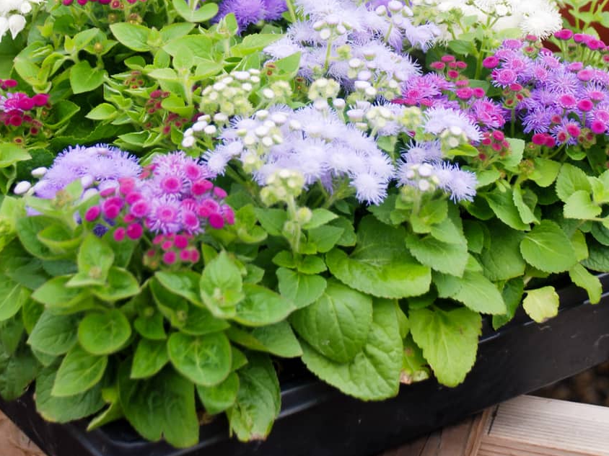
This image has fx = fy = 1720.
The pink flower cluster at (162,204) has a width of 6 cm.
